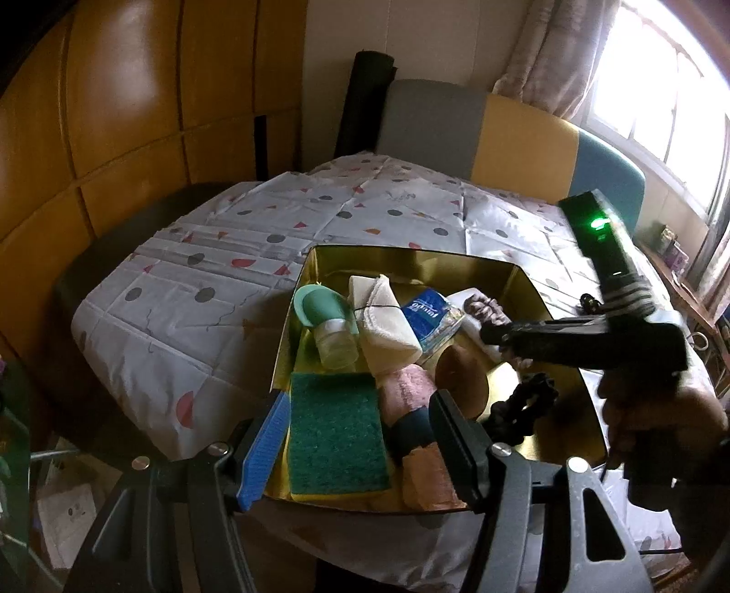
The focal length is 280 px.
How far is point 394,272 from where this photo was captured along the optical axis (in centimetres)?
35.4

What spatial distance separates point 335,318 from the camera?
0.259 m

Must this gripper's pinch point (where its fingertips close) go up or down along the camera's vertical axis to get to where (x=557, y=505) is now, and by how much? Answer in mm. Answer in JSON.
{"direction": "down", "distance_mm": 17}

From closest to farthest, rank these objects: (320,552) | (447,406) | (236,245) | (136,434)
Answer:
(447,406) < (320,552) < (136,434) < (236,245)

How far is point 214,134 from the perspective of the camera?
747 millimetres

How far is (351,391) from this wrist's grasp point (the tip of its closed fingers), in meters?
0.089

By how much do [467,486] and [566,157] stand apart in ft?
3.770

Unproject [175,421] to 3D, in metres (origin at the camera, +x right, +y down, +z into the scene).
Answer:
(-0.171, 0.096, 0.209)

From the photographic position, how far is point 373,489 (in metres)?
0.161

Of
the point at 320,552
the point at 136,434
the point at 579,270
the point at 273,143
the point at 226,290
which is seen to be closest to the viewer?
the point at 320,552

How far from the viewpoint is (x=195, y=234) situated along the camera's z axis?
0.436m

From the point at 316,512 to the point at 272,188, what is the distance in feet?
2.105

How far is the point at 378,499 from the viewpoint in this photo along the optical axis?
0.182 meters

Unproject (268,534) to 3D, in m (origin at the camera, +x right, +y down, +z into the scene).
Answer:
(-0.071, 0.170, 0.164)

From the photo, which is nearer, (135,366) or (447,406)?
(447,406)

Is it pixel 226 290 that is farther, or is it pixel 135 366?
pixel 226 290

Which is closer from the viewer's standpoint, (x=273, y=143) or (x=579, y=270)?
(x=579, y=270)

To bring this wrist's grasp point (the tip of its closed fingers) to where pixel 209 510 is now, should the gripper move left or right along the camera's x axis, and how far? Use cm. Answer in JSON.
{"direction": "left", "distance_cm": 3.4}

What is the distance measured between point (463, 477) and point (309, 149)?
1.604 meters

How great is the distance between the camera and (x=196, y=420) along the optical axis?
0.212 meters

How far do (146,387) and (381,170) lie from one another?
761 millimetres

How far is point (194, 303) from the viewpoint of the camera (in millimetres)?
315

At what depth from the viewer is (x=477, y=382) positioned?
0.216m

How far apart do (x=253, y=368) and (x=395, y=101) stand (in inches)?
42.44

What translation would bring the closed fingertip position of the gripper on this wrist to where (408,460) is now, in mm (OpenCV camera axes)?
(36, 66, 50)

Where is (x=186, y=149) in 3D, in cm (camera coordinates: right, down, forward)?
(-56.4, -55.5, 66.8)

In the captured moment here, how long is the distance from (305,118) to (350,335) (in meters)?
1.450
